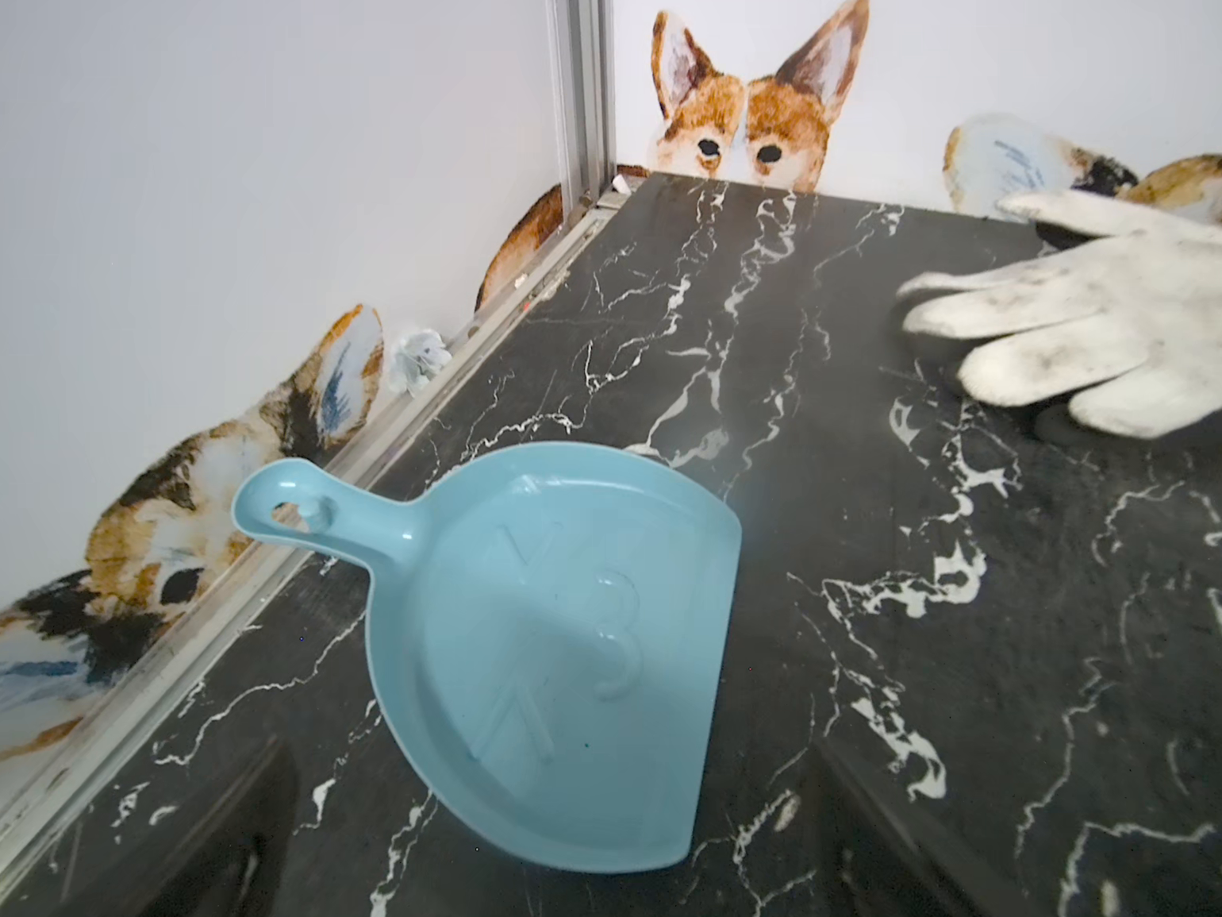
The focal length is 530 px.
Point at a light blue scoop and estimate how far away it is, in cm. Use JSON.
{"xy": [548, 644], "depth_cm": 20.5}
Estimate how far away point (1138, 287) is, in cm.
24.6
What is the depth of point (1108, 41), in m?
0.294
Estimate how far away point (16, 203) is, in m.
0.190
